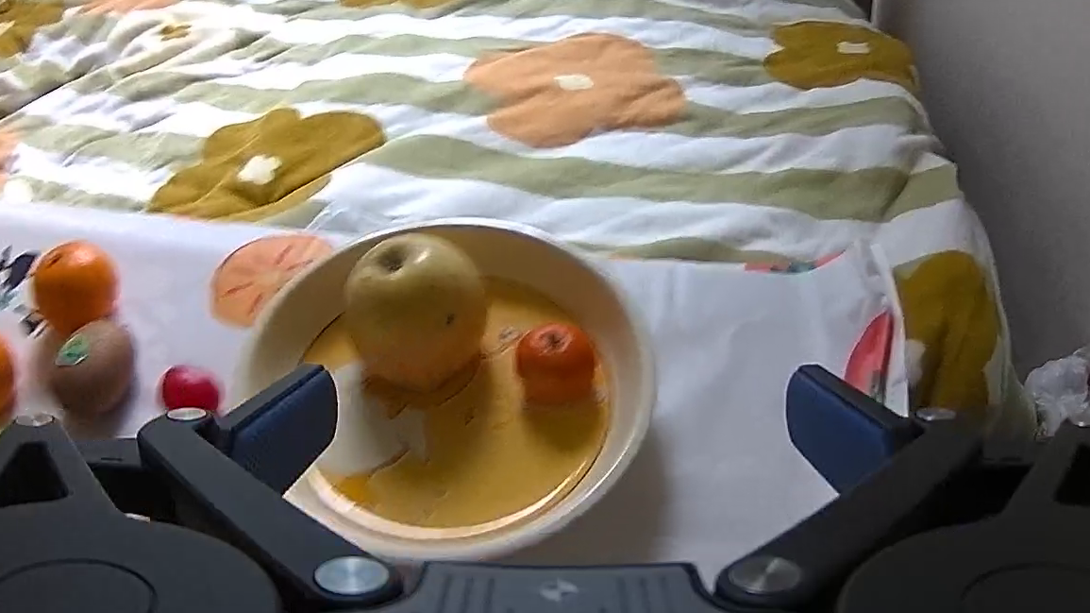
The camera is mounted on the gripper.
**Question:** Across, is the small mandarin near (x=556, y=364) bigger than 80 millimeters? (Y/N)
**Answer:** N

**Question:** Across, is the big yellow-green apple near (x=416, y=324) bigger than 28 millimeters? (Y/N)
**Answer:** Y

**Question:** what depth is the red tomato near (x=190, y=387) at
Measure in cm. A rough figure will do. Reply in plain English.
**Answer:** Measured from the camera, the red tomato near (x=190, y=387) is 32 centimeters away.

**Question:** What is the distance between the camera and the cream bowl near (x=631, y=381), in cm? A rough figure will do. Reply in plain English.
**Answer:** Seen from the camera, the cream bowl near (x=631, y=381) lies at a depth of 32 centimeters.

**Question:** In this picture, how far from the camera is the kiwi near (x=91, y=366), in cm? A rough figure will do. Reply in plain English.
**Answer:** From the viewpoint of this photo, the kiwi near (x=91, y=366) is 31 centimeters away.

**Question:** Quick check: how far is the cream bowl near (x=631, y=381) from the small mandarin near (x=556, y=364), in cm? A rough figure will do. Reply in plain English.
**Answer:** The estimated distance from the small mandarin near (x=556, y=364) to the cream bowl near (x=631, y=381) is 4 centimeters.

